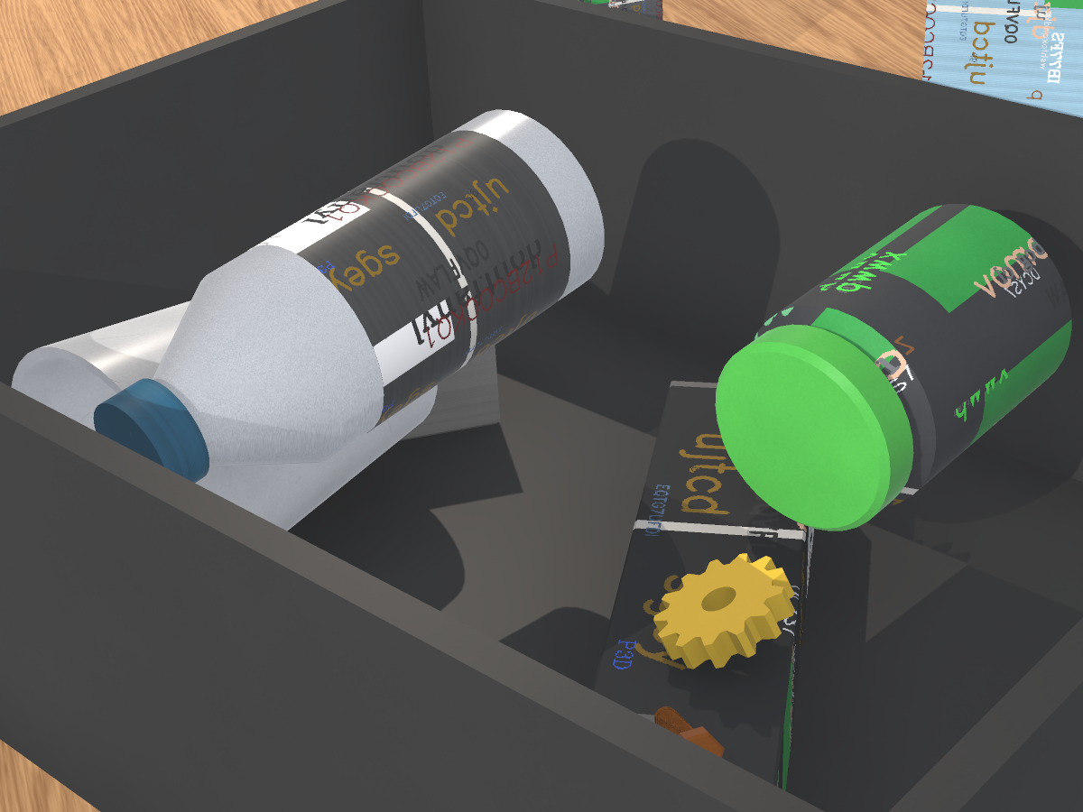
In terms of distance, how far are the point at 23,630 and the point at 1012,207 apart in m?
0.315

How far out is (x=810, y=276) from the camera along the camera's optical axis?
2.067ft

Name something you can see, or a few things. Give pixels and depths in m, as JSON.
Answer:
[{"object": "gear", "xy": [725, 611], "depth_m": 0.458}, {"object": "bottle", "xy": [366, 302], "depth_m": 0.480}]

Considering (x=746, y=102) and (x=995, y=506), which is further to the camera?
(x=746, y=102)

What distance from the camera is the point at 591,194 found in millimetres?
528

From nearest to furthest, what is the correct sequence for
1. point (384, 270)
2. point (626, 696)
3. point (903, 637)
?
point (626, 696)
point (384, 270)
point (903, 637)

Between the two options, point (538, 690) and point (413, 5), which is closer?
point (538, 690)

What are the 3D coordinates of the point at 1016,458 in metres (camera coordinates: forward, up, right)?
(0.603, -0.017, 0.155)

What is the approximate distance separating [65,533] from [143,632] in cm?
3.0

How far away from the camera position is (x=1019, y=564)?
55.3 centimetres

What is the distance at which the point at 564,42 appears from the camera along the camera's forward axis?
0.663 meters

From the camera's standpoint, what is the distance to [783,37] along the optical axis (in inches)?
38.14

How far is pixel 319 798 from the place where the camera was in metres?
0.398

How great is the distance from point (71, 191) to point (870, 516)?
0.287 meters

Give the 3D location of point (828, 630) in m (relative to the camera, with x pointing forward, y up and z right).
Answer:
(0.530, -0.064, 0.083)

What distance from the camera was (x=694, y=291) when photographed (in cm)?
67.0

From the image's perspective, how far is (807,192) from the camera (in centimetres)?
61.6

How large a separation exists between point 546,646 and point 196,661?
14.3cm
